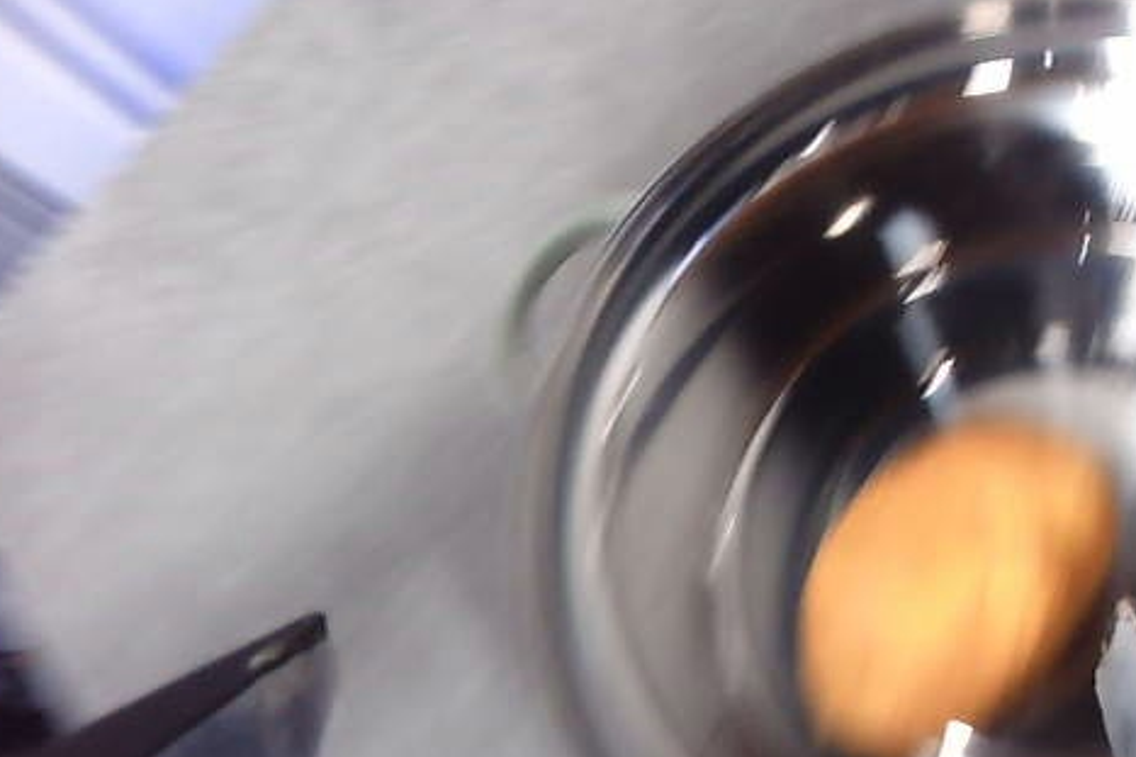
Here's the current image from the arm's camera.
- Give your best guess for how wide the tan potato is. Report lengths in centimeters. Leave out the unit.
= 6.2
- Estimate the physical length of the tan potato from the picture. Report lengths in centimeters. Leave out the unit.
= 9.5
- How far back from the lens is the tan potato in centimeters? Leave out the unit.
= 26.0
